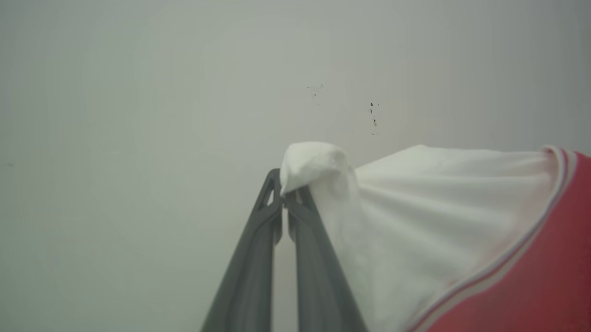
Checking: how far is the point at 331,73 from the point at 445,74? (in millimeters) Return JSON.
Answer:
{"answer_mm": 239}
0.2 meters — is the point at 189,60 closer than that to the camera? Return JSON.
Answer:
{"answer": false}
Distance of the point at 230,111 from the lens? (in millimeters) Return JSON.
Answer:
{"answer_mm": 393}
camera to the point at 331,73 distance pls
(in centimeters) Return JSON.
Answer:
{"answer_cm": 43.0}
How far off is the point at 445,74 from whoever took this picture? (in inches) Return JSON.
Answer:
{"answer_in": 17.8}
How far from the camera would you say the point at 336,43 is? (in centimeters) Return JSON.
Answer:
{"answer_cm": 42.6}
